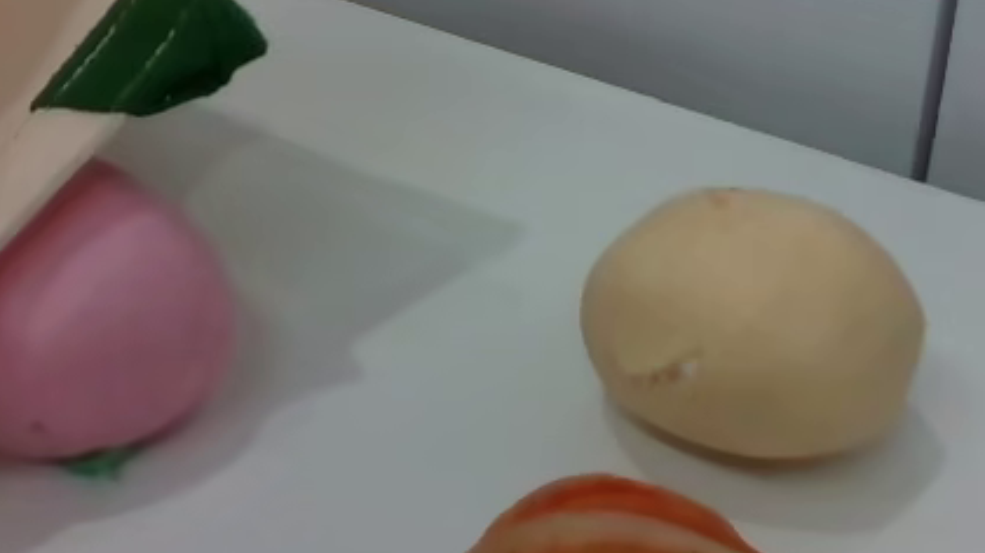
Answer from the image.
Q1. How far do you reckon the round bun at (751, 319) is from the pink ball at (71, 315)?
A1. I get 5.0in.

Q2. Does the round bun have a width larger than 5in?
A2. no

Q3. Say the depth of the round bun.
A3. The depth is 10.3in.

